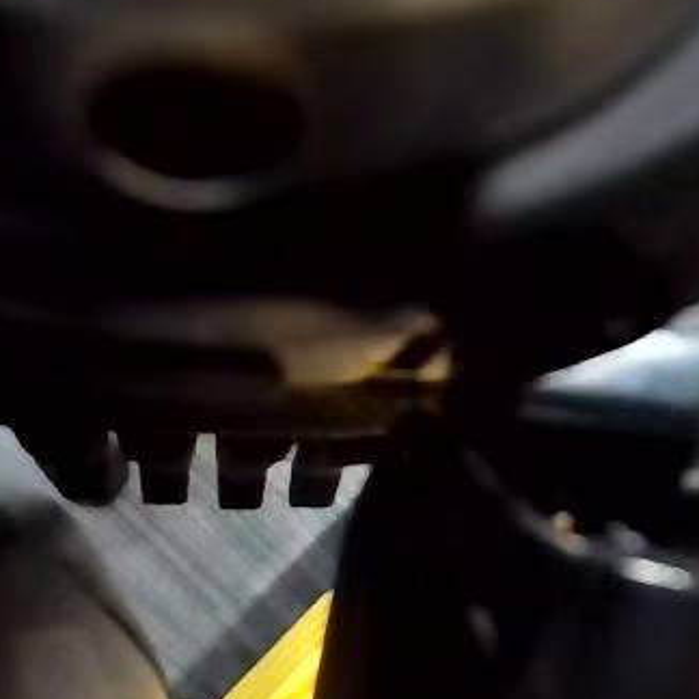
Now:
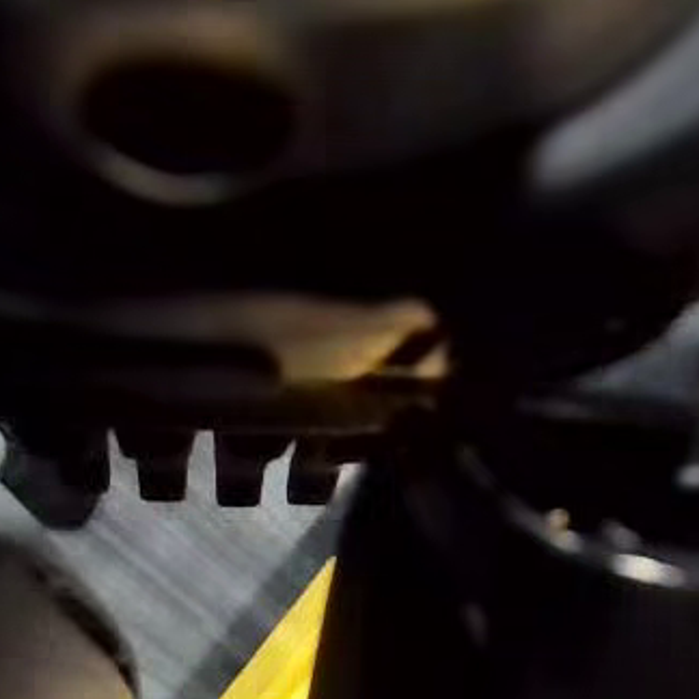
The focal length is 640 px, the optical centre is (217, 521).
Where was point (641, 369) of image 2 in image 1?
moved
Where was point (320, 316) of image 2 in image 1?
on the gripper
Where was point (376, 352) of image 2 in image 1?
on the gripper
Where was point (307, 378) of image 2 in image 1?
on the gripper
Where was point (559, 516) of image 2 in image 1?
on the gripper
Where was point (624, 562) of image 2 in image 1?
on the gripper
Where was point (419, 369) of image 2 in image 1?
on the gripper
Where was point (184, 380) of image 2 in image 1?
on the gripper
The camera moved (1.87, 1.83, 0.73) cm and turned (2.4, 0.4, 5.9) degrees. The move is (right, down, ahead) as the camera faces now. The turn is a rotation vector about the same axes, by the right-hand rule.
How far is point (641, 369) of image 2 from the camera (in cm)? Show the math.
Match in image 1: it moved, so can't triangulate
Depth by eye ~ 5.3 cm
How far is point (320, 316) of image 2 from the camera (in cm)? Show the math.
Match in image 1: it moves with the camera, so can't triangulate
Depth by eye ~ 5.3 cm
